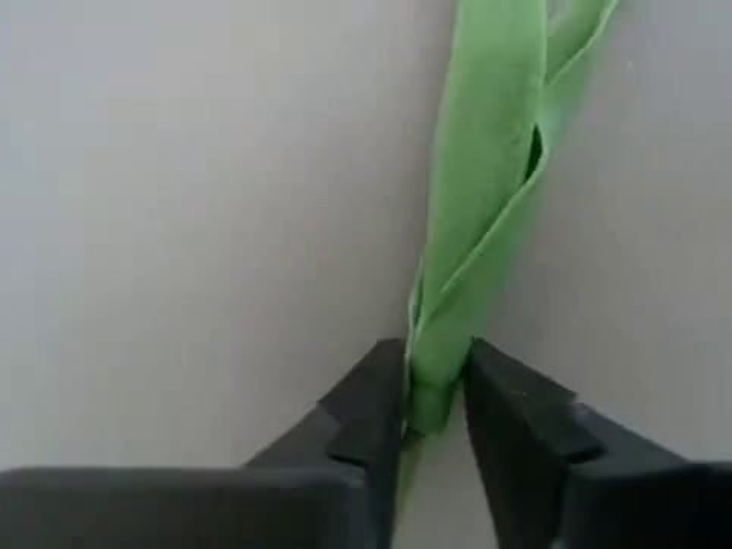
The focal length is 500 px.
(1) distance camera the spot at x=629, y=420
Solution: 11.8 cm
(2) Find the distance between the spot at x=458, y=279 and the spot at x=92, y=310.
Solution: 7.7 cm
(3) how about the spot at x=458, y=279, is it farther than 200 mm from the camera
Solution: no
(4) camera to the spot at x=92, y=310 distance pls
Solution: 10.6 cm
